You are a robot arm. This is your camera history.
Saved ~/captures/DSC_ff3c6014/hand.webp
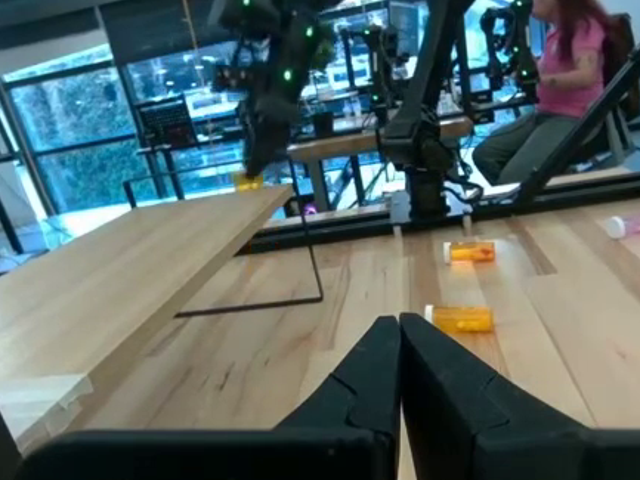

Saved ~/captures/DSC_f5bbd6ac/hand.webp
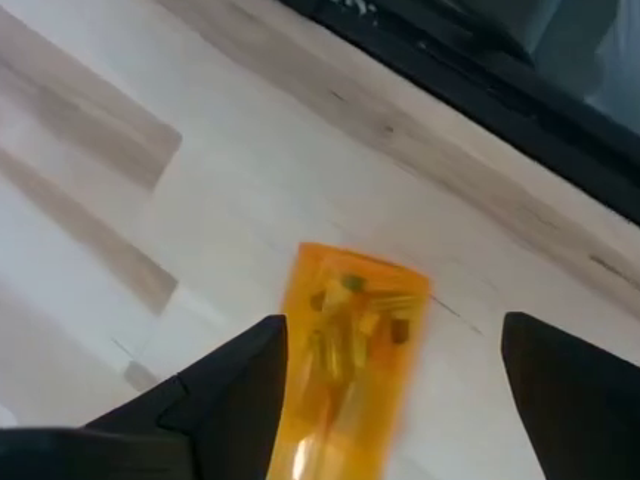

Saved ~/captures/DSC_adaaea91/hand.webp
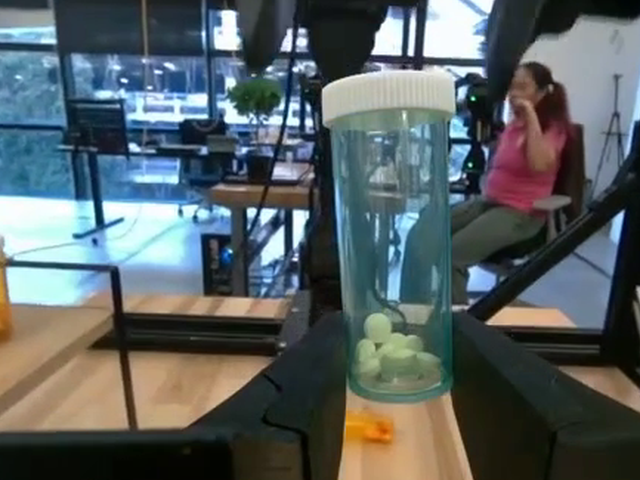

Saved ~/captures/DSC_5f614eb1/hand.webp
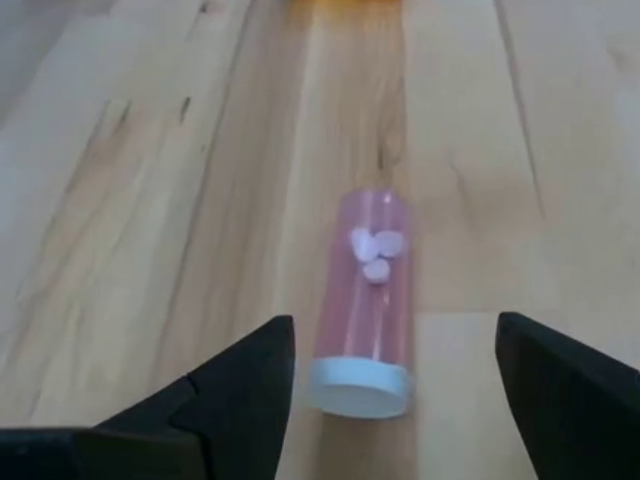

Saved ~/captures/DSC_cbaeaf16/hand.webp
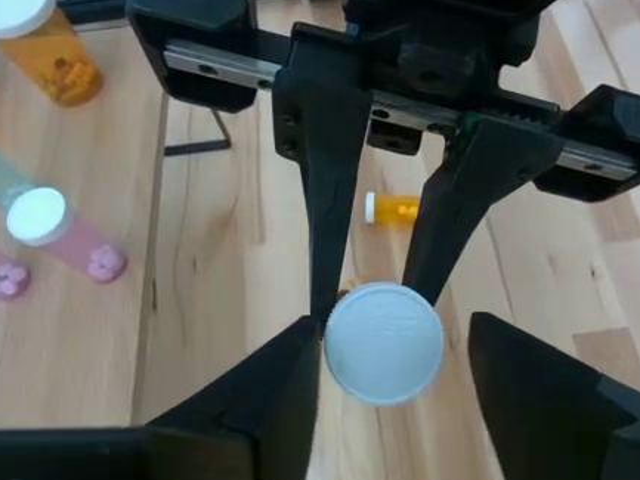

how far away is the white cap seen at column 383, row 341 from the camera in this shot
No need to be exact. 98 millimeters
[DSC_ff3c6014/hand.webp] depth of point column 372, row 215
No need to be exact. 817 millimeters
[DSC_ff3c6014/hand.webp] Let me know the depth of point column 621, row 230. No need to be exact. 563 millimeters
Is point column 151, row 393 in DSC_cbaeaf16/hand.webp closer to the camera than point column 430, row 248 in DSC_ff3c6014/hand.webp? Yep
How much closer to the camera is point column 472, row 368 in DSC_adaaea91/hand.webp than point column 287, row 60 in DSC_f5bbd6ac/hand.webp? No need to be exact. 72 millimeters
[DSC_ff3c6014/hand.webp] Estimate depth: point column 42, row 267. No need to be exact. 394 millimeters
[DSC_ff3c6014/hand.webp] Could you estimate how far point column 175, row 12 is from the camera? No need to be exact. 4371 millimeters
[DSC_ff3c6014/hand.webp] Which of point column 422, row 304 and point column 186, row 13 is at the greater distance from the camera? Point column 186, row 13
